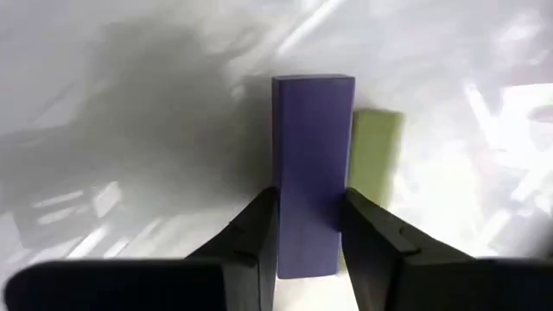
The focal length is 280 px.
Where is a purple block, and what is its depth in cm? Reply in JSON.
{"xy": [312, 98], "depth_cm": 8.8}
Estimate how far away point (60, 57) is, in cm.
8.0
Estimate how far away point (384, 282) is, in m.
0.067
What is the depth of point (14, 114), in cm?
7.9
